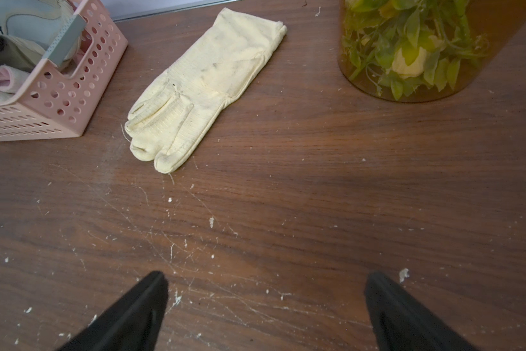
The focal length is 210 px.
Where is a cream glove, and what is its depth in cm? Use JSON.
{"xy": [174, 112], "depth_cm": 28.1}
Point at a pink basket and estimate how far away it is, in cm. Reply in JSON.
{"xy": [51, 108], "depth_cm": 28.3}
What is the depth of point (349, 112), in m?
0.232
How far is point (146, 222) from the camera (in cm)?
23.4
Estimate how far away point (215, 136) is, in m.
0.261
